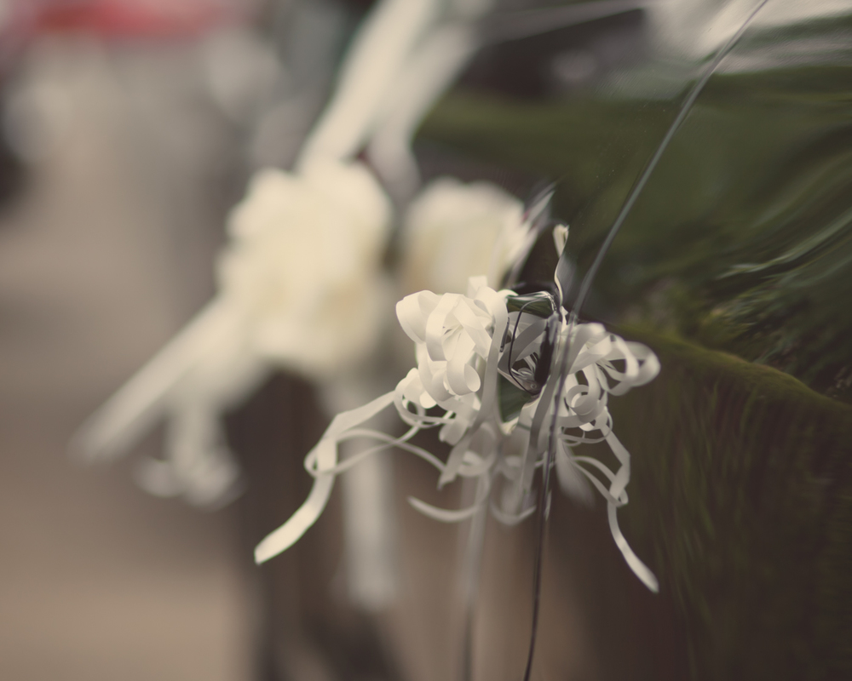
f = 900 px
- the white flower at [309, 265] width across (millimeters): 86
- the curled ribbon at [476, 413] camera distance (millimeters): 293
